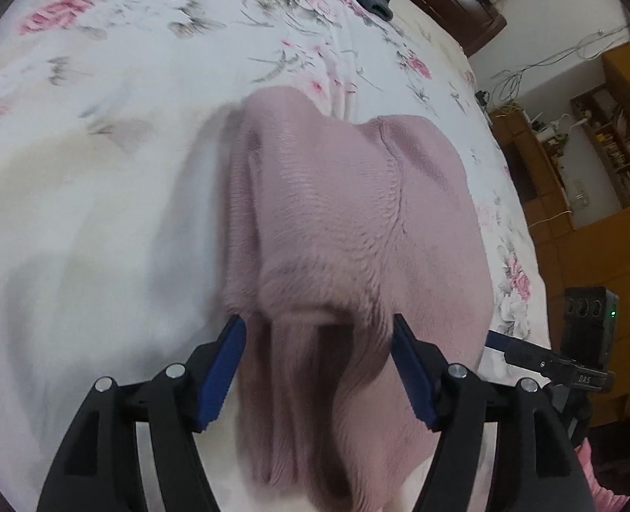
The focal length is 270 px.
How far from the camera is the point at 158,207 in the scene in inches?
4.54

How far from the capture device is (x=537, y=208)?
135.0cm

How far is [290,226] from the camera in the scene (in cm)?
10.5

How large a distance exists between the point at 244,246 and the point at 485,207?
46.7 centimetres

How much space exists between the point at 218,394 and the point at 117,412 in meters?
0.036

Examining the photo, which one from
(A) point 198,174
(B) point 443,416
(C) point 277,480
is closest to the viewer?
(B) point 443,416

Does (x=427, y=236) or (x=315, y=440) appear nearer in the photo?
(x=315, y=440)

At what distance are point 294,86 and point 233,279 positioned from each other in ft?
0.623

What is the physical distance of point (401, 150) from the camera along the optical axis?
0.189 m

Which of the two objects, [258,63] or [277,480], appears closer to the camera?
[277,480]

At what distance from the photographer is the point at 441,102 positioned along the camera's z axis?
0.493 m

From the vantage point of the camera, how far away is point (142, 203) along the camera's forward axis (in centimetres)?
11.0

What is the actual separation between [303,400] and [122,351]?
0.084m

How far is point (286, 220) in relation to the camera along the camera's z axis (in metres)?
0.108

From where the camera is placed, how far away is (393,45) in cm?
46.0

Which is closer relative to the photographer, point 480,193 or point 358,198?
point 358,198

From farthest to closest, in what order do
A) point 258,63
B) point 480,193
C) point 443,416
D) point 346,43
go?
point 480,193 → point 346,43 → point 258,63 → point 443,416

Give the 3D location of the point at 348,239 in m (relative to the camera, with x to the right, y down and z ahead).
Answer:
(0.014, -0.007, 0.111)

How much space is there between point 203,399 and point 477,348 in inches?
7.19

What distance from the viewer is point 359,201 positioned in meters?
0.131

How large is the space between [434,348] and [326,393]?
5.3 cm

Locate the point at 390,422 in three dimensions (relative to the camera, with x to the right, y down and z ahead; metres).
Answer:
(0.040, 0.089, 0.118)

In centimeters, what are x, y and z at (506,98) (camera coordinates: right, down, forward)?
(158.0, -130.1, 147.5)
